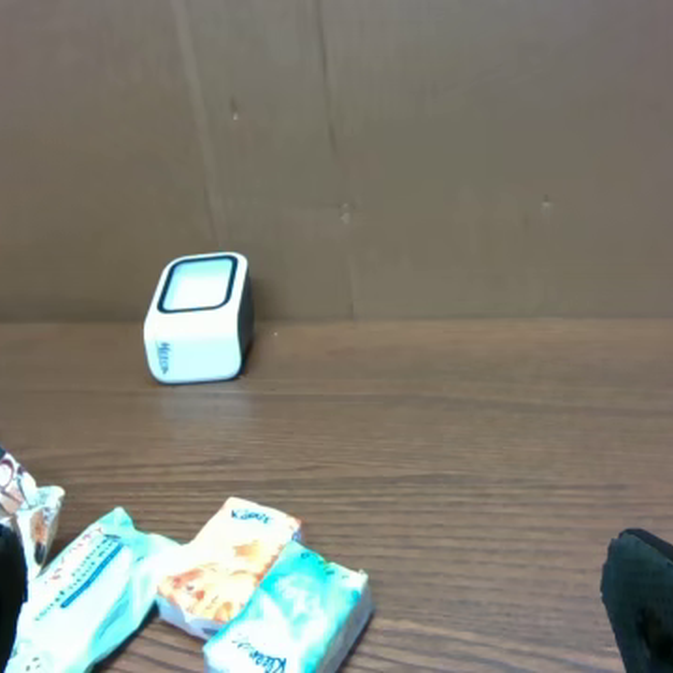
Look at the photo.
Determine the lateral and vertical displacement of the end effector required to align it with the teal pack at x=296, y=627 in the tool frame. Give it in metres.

0.011 m to the left; 0.164 m down

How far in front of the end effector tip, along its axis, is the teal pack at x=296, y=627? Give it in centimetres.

12.2 cm

